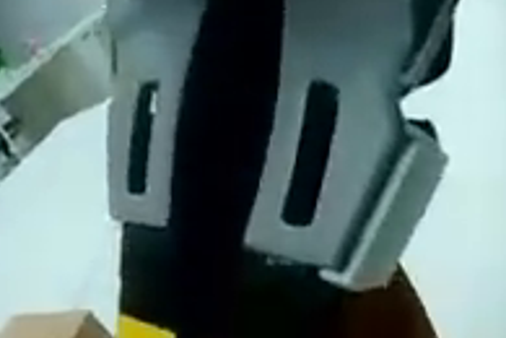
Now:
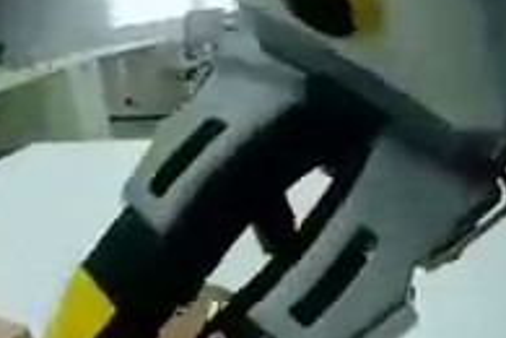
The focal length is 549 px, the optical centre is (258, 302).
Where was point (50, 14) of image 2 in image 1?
[33, 1]
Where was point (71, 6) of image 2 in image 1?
out of view
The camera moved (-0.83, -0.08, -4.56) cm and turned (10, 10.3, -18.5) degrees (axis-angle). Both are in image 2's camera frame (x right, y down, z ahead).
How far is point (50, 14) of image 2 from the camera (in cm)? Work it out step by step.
In image 1: (33, 1)
Lens distortion: too large to triangulate
Depth by eye ≈ 479.5 cm
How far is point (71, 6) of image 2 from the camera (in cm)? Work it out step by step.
In image 1: out of view, so can't triangulate
Depth by eye ≈ 469.7 cm
